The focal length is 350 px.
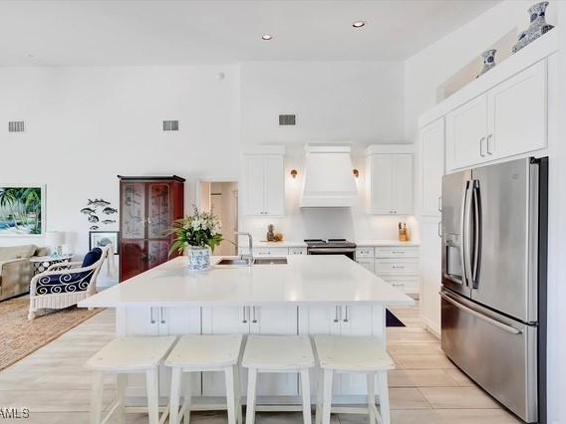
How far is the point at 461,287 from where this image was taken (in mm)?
2854

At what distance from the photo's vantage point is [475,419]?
2.29m

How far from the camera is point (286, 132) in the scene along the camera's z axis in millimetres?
5806

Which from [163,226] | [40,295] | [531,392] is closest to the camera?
[531,392]

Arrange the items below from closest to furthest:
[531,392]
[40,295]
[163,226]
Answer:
[531,392] → [40,295] → [163,226]

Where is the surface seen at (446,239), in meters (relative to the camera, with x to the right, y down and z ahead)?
(1.47, 0.25, 3.13)

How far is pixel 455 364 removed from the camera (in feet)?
9.93

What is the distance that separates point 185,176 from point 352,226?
3.03 metres

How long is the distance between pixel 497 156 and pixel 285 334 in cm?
203

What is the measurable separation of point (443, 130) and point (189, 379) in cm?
313

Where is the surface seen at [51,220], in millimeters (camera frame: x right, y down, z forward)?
(-4124, 151, 6108)

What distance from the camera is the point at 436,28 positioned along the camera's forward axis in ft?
15.2

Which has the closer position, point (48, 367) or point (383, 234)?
point (48, 367)

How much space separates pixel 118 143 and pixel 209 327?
16.2 ft

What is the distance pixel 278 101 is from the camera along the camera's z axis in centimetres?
579

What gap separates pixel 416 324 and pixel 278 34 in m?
4.21

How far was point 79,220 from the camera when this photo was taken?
6.12 metres

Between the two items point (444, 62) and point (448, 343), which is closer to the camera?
point (448, 343)

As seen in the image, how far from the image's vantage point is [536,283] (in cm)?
212

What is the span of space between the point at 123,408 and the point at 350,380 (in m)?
1.48

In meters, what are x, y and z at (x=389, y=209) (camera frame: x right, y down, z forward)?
(1.71, -0.04, 5.63)

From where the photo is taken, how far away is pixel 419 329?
4.01m

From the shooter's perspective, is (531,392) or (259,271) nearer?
(531,392)
